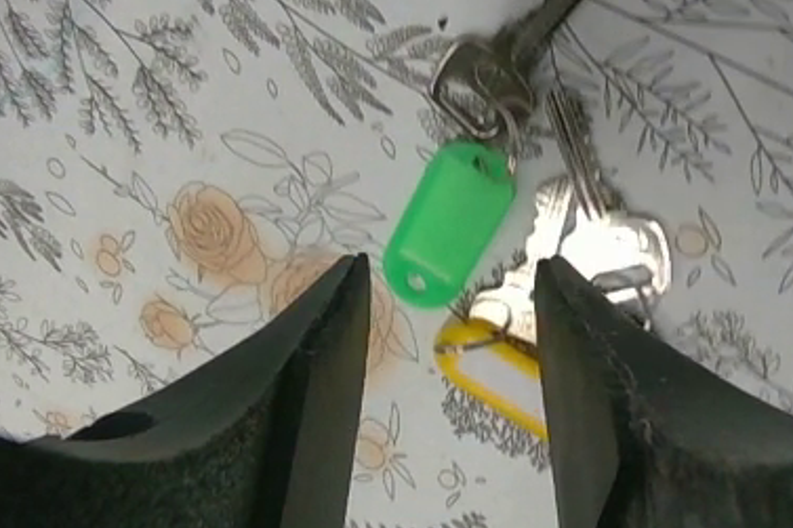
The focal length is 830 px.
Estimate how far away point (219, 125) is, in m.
0.22
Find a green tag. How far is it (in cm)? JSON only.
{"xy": [461, 200], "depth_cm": 19.9}
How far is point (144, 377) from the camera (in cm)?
25.9
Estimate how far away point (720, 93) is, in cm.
17.5
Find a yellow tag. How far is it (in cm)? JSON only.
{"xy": [499, 375], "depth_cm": 20.8}
